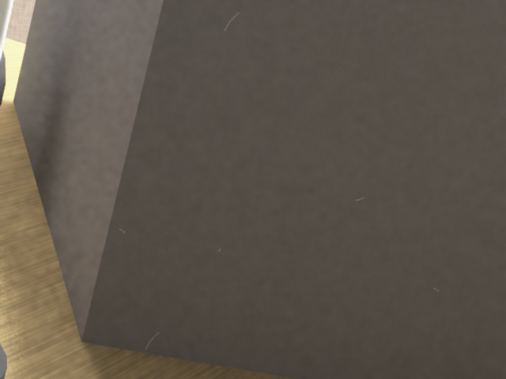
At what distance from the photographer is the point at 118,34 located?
57.5 centimetres

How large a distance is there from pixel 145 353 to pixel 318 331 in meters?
0.05

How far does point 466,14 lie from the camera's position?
0.53 m

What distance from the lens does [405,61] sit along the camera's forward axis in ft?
1.74

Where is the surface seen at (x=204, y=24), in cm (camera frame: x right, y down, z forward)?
(-1.3, -4.5, 51.5)

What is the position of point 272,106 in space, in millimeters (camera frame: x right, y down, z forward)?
(5, -23, 525)

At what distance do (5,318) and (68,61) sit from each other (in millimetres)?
158

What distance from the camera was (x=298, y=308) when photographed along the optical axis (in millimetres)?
544

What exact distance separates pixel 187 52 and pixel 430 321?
4.33 inches

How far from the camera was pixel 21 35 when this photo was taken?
301.0 centimetres

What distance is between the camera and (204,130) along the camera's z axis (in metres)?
0.52

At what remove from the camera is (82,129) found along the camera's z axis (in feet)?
2.00

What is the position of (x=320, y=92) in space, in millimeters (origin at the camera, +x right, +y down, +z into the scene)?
(19, -27, 527)

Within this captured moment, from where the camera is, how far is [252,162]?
0.53 metres

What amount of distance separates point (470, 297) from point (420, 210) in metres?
0.03

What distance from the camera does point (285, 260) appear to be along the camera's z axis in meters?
0.54

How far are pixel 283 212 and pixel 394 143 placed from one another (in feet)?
0.12
